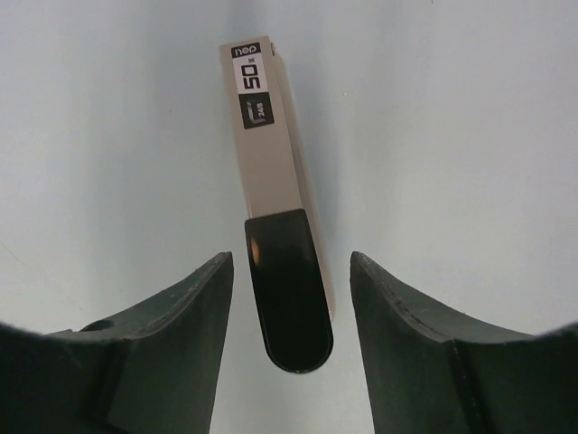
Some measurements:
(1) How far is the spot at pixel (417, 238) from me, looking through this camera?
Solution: 19.2 centimetres.
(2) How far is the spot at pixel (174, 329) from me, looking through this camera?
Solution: 7.8 centimetres.
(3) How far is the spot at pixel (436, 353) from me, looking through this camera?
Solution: 6.0 centimetres.
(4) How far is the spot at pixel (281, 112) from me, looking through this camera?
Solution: 14.9 centimetres.
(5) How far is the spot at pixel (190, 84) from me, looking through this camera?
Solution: 19.4 centimetres.
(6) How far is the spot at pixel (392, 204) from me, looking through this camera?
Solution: 19.2 centimetres.
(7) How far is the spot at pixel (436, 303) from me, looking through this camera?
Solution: 9.1 centimetres.
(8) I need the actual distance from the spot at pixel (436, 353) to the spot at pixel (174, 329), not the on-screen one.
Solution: 5.4 centimetres.
